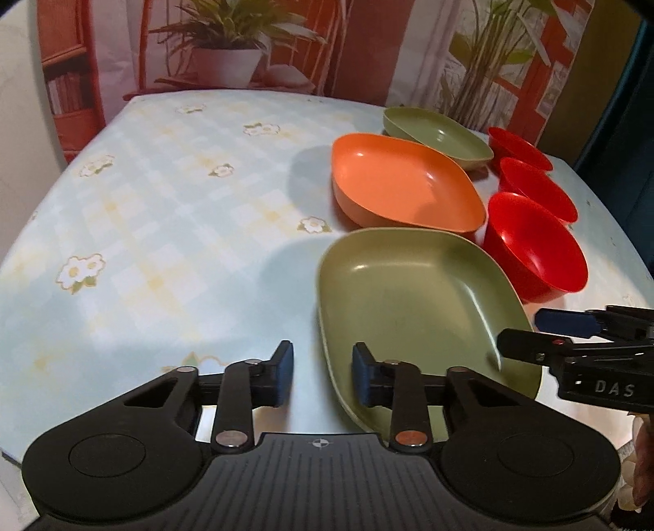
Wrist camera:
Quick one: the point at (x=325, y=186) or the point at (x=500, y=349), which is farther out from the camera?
the point at (x=325, y=186)

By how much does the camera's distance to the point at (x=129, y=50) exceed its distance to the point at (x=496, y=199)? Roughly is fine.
about 173mm

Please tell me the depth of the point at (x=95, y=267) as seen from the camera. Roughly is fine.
about 193mm

